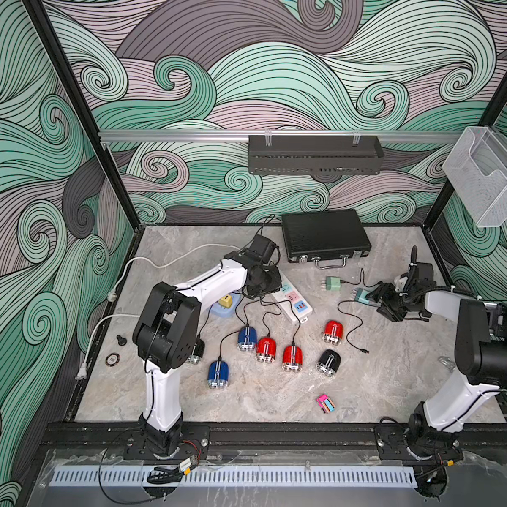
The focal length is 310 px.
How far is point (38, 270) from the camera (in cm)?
75.6
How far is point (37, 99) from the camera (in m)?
0.751
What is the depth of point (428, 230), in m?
1.260
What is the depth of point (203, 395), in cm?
82.8
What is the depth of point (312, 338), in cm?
92.9
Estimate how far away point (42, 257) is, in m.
0.771
